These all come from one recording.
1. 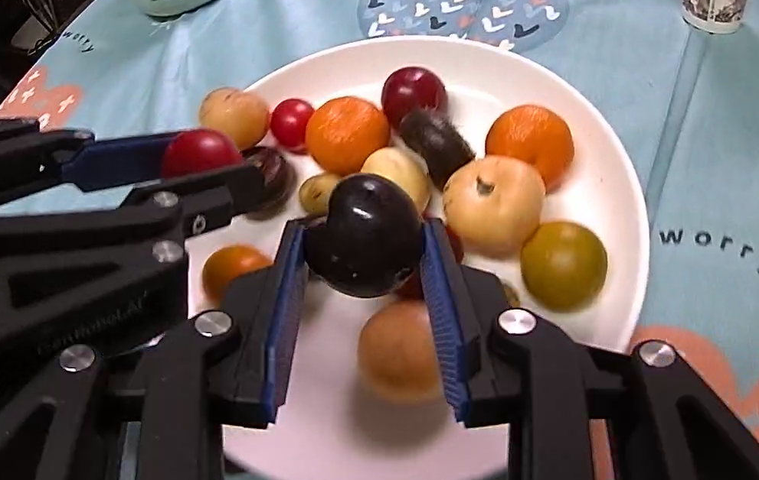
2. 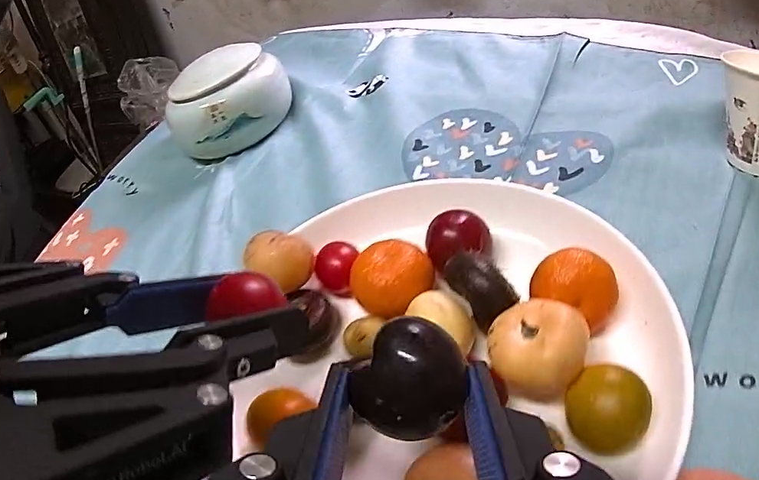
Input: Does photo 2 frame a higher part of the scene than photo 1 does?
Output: Yes
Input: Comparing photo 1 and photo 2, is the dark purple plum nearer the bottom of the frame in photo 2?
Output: Yes
